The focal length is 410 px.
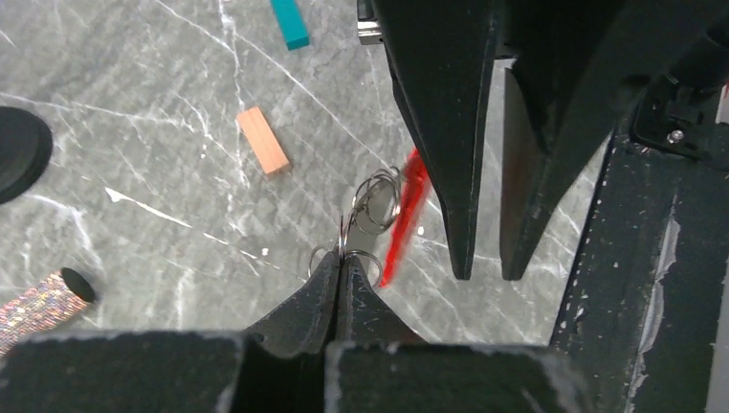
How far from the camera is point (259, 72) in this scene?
1.471 ft

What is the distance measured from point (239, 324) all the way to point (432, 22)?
0.330 meters

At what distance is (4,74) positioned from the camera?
1.499 feet

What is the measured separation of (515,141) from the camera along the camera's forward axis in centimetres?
13.1

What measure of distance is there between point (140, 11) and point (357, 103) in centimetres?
29.1

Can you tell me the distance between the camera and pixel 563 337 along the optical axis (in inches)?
13.40

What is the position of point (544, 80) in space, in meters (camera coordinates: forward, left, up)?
(0.101, -0.044, 0.030)

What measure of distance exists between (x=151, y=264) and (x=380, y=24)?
36.6 centimetres

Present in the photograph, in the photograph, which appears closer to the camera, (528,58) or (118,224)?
(528,58)

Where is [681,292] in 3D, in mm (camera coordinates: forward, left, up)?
(347, -269, -73)

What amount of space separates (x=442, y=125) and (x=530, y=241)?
5.4 cm

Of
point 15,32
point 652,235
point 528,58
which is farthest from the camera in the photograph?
point 15,32

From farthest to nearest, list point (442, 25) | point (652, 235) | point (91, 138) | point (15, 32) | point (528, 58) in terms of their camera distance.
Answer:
1. point (15, 32)
2. point (91, 138)
3. point (652, 235)
4. point (528, 58)
5. point (442, 25)

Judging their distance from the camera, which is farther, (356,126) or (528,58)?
(356,126)

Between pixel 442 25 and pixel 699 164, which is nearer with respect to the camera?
pixel 442 25

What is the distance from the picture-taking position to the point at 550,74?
0.097m

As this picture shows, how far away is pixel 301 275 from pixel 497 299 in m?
0.172

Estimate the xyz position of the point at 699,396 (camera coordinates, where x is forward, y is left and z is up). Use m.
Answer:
(0.318, -0.261, -0.148)

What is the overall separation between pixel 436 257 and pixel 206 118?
273 millimetres

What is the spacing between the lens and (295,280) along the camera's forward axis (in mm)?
365

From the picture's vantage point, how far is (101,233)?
0.385 m

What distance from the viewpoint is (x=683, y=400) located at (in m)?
0.317

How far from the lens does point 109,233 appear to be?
0.385 meters
